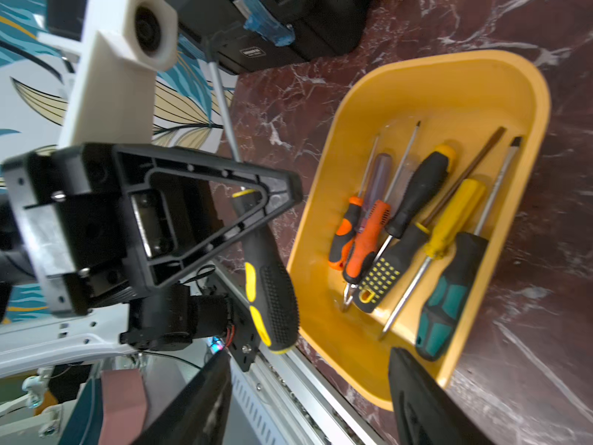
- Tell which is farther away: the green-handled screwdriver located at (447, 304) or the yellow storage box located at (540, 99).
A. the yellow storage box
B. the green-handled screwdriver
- B. the green-handled screwdriver
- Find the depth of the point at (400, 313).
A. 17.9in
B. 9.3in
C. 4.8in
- B. 9.3in
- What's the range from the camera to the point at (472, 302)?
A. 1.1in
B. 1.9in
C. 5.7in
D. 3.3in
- C. 5.7in
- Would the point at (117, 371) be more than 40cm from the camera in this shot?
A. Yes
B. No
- A. Yes
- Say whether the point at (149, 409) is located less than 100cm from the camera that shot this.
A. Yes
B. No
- A. Yes
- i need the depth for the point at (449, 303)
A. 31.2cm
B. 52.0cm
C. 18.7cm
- C. 18.7cm
